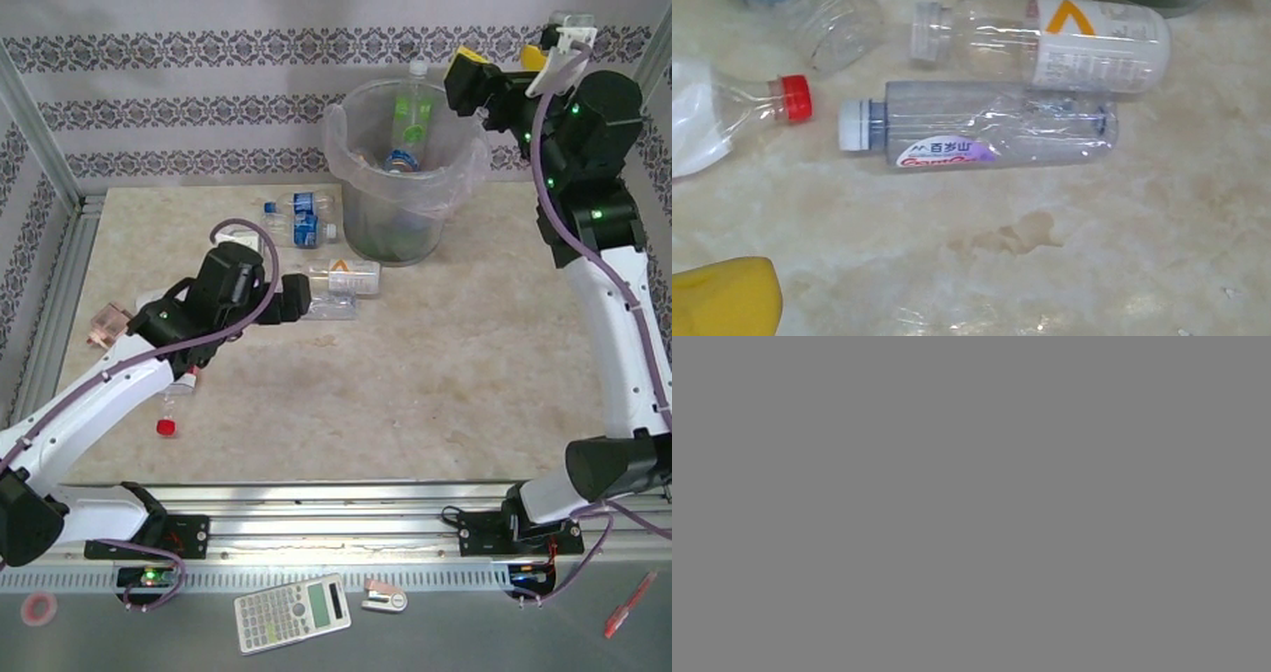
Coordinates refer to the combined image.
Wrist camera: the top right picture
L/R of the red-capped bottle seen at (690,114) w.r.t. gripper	Left
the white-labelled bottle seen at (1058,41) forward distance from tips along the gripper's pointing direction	25.3 cm
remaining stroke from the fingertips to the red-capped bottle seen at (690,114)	17.6 cm
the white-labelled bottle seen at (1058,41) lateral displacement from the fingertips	Right: 2.0 cm
